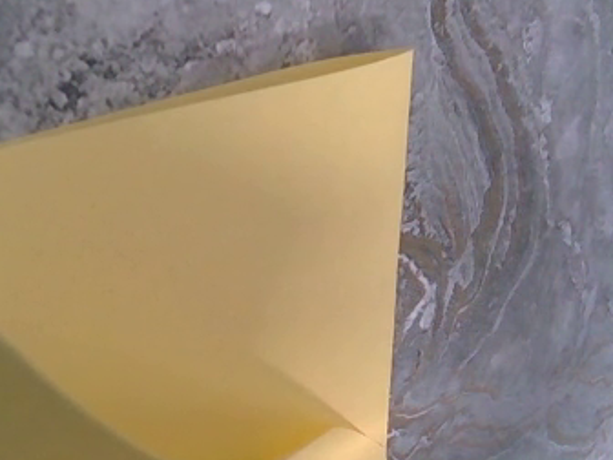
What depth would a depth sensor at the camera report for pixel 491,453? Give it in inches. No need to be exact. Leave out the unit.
6

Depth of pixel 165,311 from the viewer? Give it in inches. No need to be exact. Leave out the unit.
3

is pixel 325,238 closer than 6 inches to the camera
Yes

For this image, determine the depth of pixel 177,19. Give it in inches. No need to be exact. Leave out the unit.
3

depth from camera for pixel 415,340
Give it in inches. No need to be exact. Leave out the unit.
5

